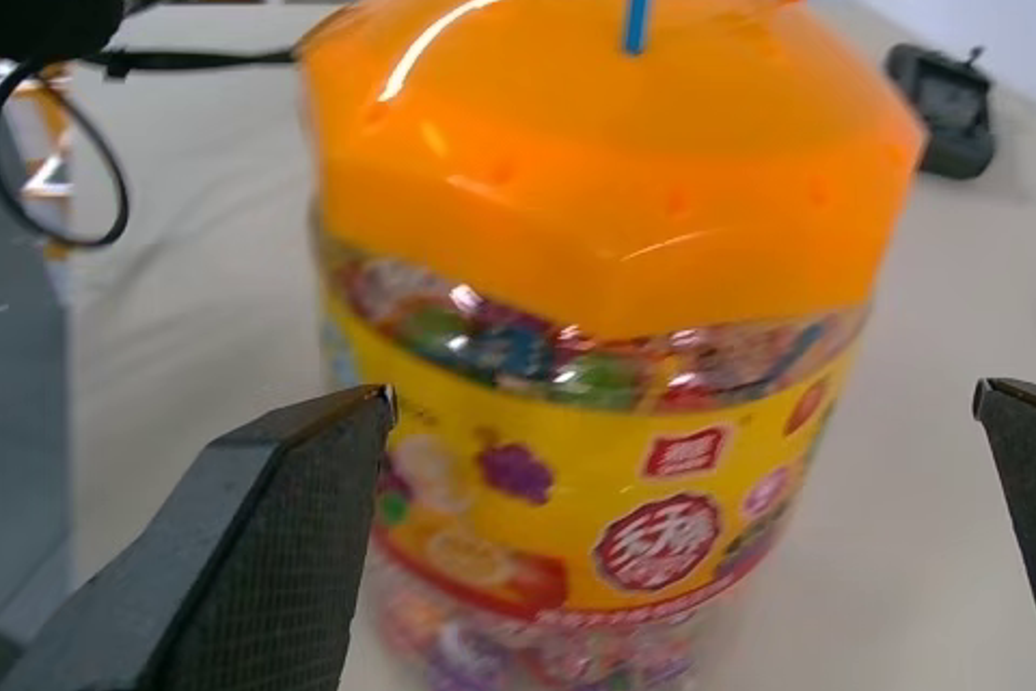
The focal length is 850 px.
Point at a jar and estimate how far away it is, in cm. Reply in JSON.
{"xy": [603, 324], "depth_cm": 14.6}
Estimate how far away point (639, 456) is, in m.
0.161
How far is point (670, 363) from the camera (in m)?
0.151
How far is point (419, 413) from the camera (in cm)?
16.9
